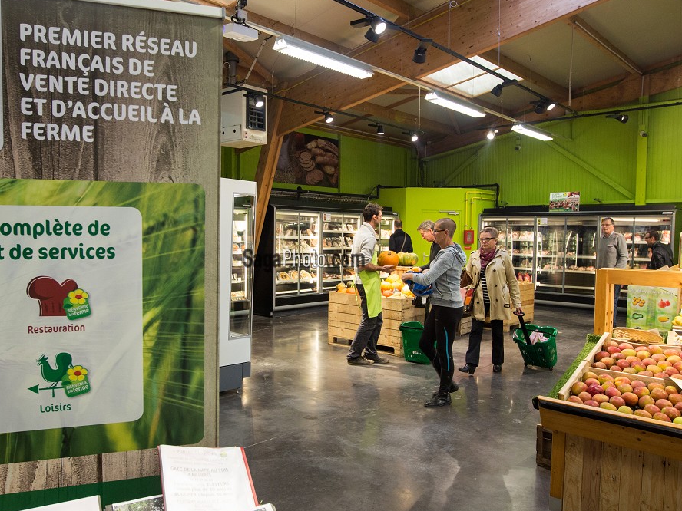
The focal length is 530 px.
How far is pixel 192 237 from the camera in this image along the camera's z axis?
1.38m

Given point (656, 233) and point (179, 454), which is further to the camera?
point (656, 233)

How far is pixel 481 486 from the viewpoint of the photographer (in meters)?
3.51

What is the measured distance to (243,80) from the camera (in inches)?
333

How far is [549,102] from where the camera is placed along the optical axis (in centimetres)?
999

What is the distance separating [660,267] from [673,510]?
854 centimetres

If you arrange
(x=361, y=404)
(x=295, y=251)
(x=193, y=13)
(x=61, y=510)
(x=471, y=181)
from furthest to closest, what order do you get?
(x=471, y=181) > (x=295, y=251) > (x=361, y=404) > (x=193, y=13) > (x=61, y=510)

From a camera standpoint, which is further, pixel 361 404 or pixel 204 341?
pixel 361 404

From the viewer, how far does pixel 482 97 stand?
12.7 m

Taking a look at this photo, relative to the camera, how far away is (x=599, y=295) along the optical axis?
177 inches

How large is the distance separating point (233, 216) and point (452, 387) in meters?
2.74

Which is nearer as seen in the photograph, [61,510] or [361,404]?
[61,510]

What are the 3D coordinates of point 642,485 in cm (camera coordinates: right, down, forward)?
(160, 123, 296)

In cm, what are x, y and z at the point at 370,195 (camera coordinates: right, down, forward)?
(77, -165, 1461)

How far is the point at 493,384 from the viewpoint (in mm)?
5849

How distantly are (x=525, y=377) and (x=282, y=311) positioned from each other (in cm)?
591

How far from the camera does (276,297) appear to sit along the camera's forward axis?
10789mm

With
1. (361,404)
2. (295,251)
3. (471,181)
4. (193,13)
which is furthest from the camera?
(471,181)

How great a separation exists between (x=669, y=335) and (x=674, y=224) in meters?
8.55

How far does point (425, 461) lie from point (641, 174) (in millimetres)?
11084

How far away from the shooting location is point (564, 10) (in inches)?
262

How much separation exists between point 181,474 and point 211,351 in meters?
0.33

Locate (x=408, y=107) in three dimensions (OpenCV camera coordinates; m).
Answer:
(1.66, -3.77, 13.65)
